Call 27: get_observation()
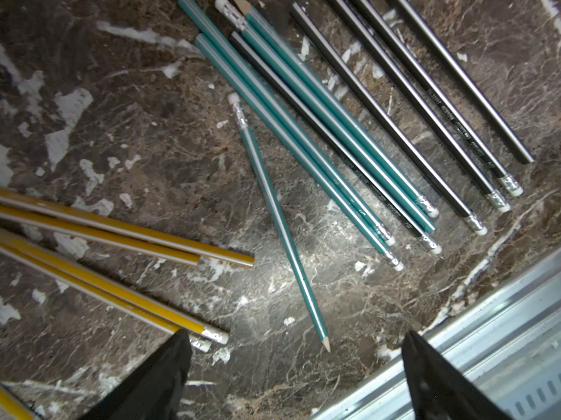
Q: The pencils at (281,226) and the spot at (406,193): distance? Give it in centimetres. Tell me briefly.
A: roughly 8.8 cm
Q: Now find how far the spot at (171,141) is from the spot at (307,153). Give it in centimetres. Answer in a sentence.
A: That's roughly 8.4 cm.
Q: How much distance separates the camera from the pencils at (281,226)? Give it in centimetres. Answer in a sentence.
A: I'd say 15.6 cm.
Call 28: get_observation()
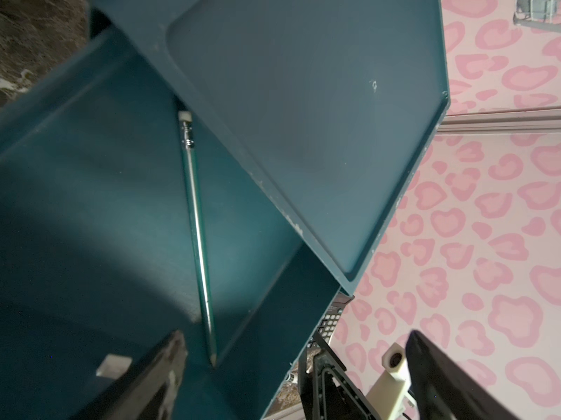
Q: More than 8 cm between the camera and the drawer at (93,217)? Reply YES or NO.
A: YES
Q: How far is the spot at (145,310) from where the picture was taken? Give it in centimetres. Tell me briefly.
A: Maybe 15.7 cm.
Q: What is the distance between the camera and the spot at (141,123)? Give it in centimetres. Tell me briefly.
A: About 13.3 cm.
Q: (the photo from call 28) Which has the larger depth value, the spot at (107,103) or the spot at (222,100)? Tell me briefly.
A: Looks like the spot at (107,103).
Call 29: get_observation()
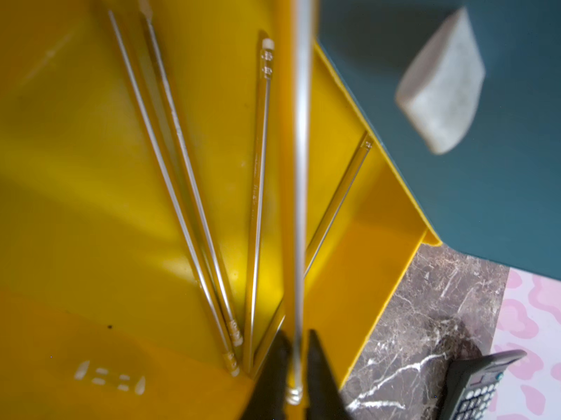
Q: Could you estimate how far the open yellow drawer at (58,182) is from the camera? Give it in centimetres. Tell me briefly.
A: Depth: 11.0 cm.
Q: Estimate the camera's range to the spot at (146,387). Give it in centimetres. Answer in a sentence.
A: It's roughly 10.9 cm from the lens.
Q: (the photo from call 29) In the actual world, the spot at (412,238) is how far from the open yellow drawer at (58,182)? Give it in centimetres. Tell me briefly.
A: 17.5 cm or so.
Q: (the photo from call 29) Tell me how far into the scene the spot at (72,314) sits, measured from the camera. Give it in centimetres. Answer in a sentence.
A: I'd estimate 11.8 cm.
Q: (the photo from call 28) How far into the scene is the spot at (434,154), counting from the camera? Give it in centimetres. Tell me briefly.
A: 60.6 cm from the camera.
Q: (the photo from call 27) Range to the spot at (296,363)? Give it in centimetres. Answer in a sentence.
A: The depth is 18.3 cm.
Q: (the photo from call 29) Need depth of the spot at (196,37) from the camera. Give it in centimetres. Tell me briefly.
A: Close to 12.3 cm.
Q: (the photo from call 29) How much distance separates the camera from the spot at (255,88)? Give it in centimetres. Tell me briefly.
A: Close to 13.9 cm.
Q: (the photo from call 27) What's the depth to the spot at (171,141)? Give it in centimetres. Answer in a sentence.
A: I'd estimate 14.9 cm.
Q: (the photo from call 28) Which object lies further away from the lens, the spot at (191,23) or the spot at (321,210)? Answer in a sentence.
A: The spot at (321,210) is further away.
